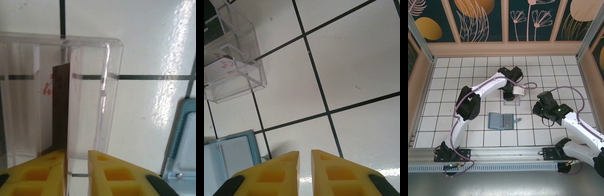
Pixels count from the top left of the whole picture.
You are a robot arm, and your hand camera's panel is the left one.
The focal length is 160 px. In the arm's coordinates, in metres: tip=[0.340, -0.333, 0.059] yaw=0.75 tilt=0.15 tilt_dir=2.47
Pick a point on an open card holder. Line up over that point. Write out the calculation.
Open card holder: pixel (190, 138)
Spot straight below the gripper: (77, 123)
Error right in the picture ≈ 0.099 m
Error up in the picture ≈ -0.016 m
Picture right, in the arm's axes = (cos(yaw), sin(yaw)) = (cos(0.75), sin(0.75)) = (0.732, 0.682)
Picture up, in the arm's axes = (-sin(yaw), cos(yaw)) = (-0.682, 0.732)
Move = error right × picture right + error up × picture up = 0.099 × (0.732, 0.682) + (-0.016) × (-0.682, 0.732) = (0.083, 0.056) m
Target = tip + move = (0.340, -0.333) + (0.083, 0.056) = (0.423, -0.277) m
Length of the move = √(0.083² + 0.056²) = 0.100 m
Already lined up (within 0.02 m)? 0.100 ≥ 0.02, so no
